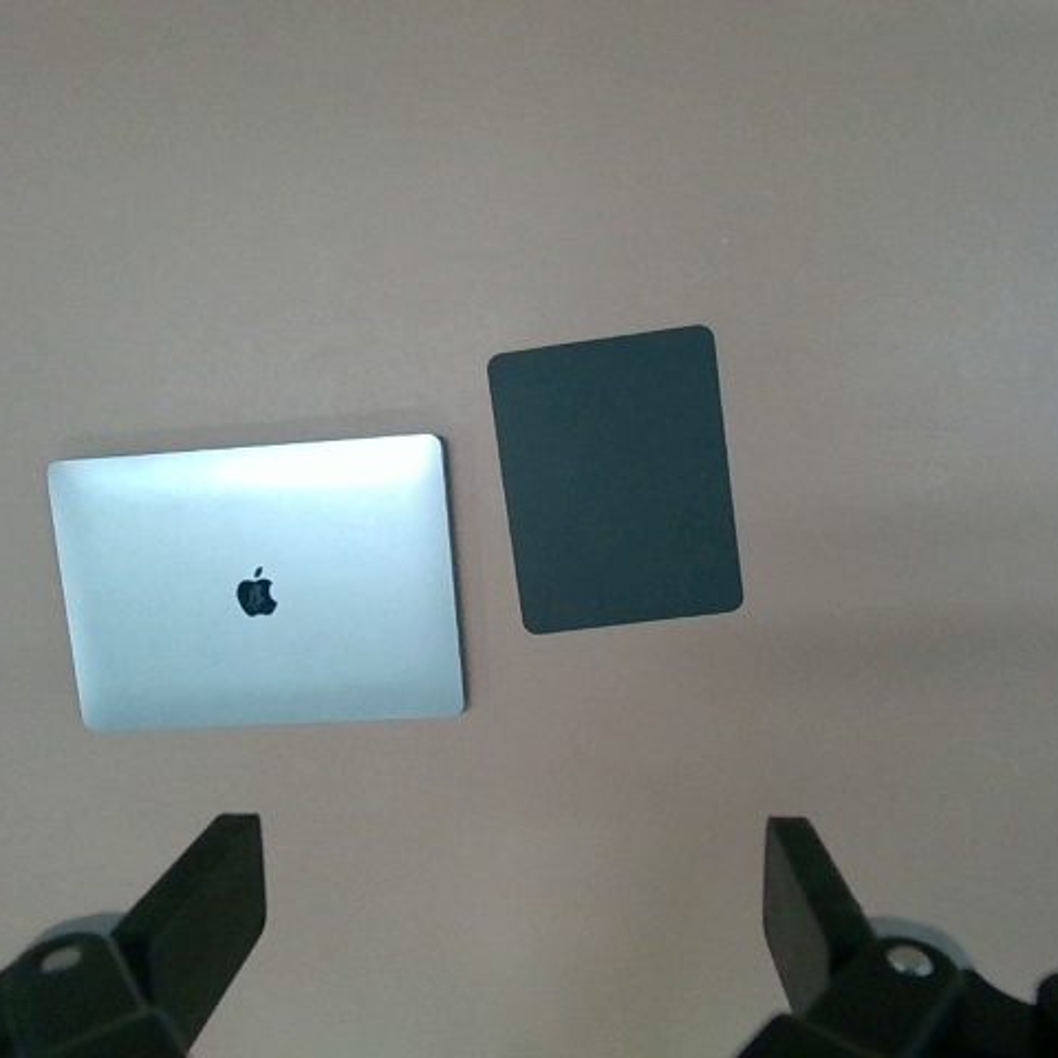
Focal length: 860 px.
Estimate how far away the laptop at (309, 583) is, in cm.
67.8
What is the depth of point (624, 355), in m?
0.614
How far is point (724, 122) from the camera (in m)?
0.591
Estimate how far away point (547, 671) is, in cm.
64.8
